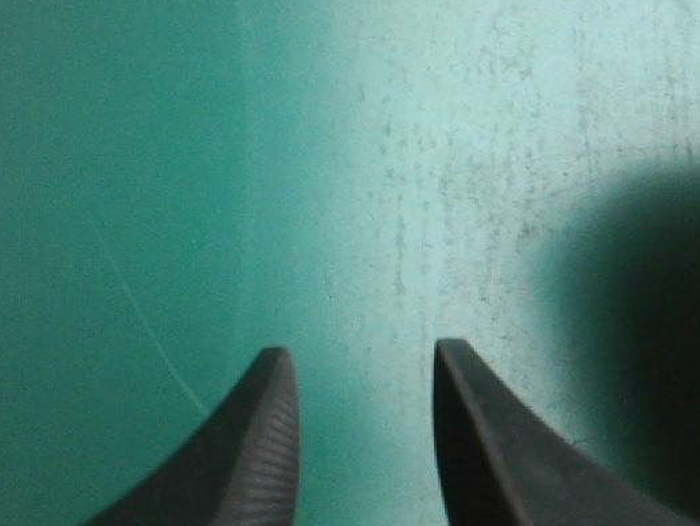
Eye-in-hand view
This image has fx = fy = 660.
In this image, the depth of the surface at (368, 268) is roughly 0.30 m.
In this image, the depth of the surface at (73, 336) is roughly 0.29 m.
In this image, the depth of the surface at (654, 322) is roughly 0.29 m.
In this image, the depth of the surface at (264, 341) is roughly 0.29 m.
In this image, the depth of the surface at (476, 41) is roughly 0.32 m.
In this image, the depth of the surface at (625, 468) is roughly 0.28 m.
